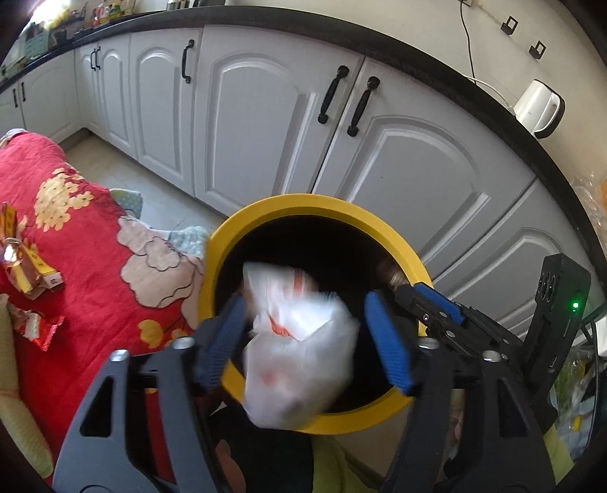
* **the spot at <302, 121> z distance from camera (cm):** 44.0
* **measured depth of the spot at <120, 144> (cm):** 81.4
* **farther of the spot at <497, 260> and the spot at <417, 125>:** spot at <497, 260>
